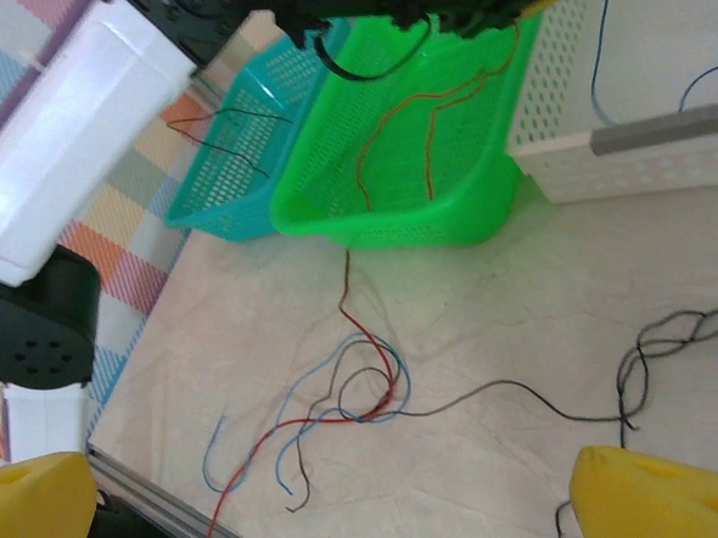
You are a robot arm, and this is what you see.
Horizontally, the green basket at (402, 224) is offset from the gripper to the right.
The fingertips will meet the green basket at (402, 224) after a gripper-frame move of 2.4 inches to the right, 1.8 inches down and 11.7 inches forward.
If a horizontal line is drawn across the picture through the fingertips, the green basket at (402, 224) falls above it.
